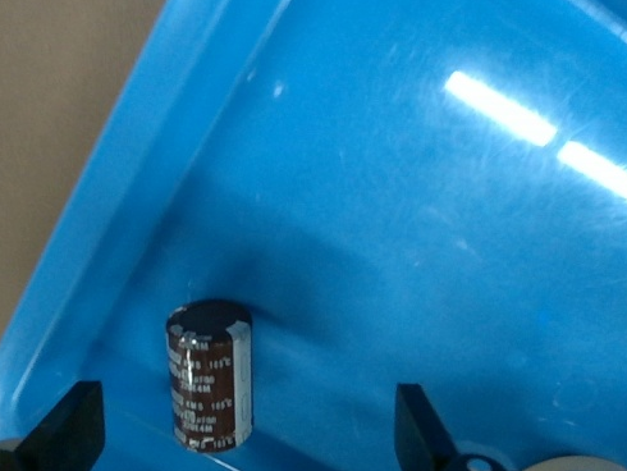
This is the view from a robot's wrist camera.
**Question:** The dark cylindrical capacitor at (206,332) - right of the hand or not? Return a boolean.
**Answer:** False

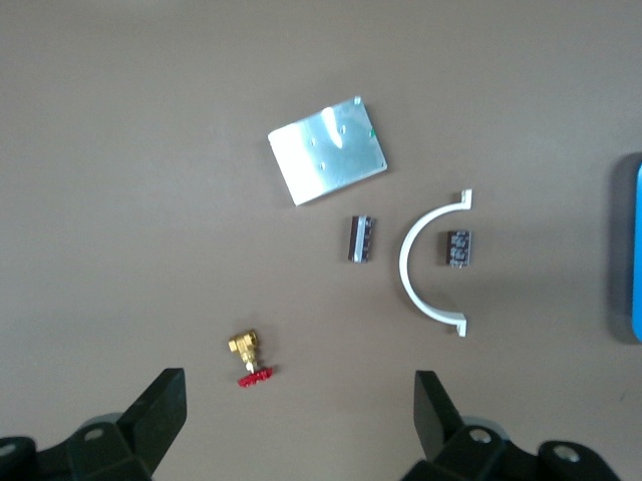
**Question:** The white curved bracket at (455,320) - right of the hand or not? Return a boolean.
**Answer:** True

